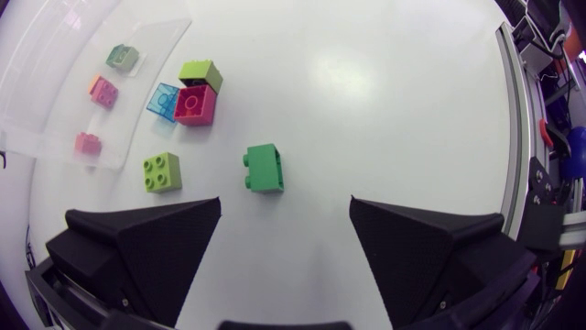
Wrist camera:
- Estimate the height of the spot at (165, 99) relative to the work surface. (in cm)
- 2.1 centimetres
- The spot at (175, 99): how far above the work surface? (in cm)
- 1.9 centimetres
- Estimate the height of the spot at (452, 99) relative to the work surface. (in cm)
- 0.0 centimetres
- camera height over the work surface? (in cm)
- 16.7 centimetres
